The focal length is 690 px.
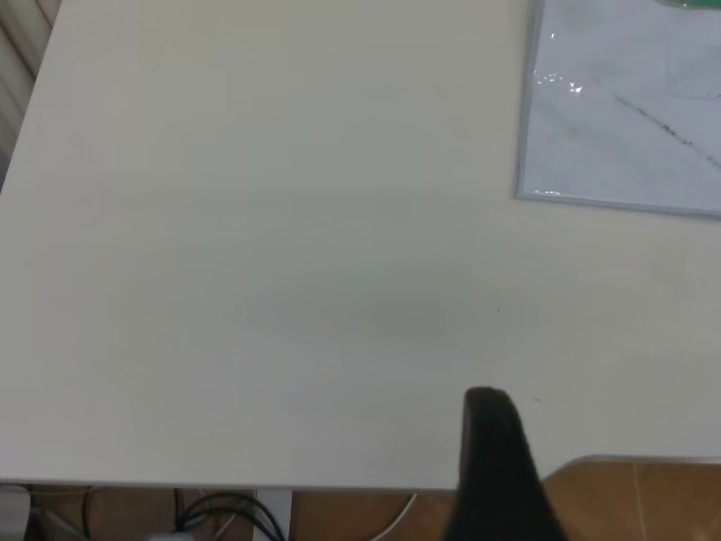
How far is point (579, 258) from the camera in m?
0.513

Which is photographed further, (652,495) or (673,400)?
(652,495)

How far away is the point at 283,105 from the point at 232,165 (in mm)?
71

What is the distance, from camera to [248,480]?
0.445 metres

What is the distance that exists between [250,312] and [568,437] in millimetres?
234

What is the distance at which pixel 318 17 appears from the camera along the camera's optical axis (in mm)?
623

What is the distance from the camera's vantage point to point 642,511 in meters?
1.323

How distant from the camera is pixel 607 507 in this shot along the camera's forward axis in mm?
1326

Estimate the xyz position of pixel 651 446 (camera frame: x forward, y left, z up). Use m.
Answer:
(0.451, -0.183, -0.109)

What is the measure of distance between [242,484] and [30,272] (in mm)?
228

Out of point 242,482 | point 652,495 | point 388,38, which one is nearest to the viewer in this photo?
point 242,482

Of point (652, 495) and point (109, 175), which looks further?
point (652, 495)

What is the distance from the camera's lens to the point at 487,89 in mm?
583

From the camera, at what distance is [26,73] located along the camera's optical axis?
0.618 meters

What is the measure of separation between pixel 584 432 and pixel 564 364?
0.047m

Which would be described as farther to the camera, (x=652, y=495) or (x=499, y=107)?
(x=652, y=495)

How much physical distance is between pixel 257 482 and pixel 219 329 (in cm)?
11.1

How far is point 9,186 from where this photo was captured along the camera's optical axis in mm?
548

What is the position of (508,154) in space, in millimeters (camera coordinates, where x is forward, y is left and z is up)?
(554, -112, 99)

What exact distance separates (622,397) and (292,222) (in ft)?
0.877

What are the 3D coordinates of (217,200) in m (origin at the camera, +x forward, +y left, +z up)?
(0.539, 0.117, 0.062)

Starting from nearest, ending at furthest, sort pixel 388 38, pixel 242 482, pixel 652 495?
pixel 242 482, pixel 388 38, pixel 652 495

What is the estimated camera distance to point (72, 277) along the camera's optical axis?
0.511 m
